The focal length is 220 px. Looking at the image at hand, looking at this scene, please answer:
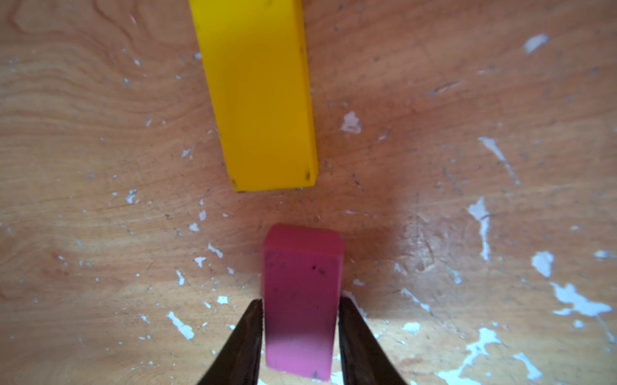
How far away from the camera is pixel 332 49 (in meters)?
0.067

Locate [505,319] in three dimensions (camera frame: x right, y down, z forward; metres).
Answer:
(0.079, 0.048, 0.084)

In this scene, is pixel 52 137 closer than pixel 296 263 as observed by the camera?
No

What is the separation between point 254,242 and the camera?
0.315 ft

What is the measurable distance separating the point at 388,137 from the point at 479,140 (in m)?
0.027

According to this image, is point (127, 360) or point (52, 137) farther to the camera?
point (127, 360)

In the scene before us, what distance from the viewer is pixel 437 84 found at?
0.065m

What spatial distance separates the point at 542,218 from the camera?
0.071 m

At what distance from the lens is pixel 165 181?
0.313 feet

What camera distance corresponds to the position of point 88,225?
0.374ft

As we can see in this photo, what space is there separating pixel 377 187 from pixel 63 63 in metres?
0.133

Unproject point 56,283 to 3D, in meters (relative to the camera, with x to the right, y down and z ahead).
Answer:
(-0.156, 0.056, 0.136)

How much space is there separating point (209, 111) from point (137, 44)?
0.033 metres

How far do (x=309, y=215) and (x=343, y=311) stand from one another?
0.037 meters

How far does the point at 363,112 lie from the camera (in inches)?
2.80

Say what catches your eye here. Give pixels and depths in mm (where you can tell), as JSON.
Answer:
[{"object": "table", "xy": [99, 166], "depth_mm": 100}, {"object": "magenta block", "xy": [301, 267], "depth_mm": 77}, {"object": "yellow block", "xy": [256, 99]}]

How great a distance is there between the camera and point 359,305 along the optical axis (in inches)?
3.77

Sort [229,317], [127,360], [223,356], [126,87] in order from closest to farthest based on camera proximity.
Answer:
[223,356] < [126,87] < [229,317] < [127,360]
